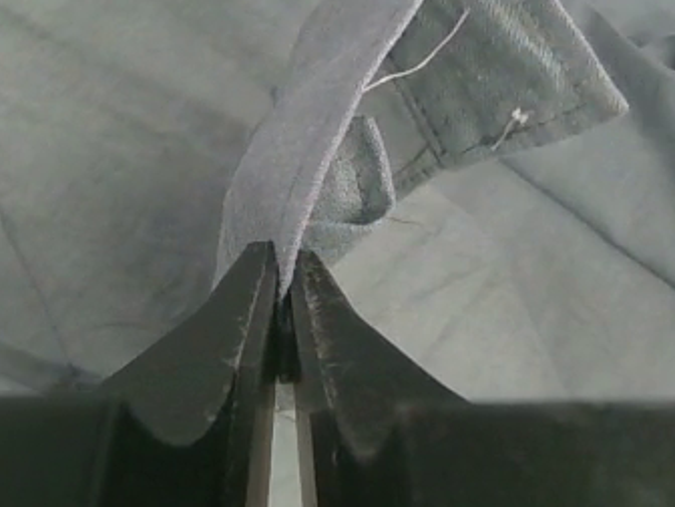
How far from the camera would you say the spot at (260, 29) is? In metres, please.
Approximately 0.354 m.
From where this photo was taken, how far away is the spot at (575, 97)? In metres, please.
Approximately 0.188 m.
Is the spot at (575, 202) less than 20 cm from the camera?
No.
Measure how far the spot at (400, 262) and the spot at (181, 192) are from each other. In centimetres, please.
Approximately 10.8 cm.
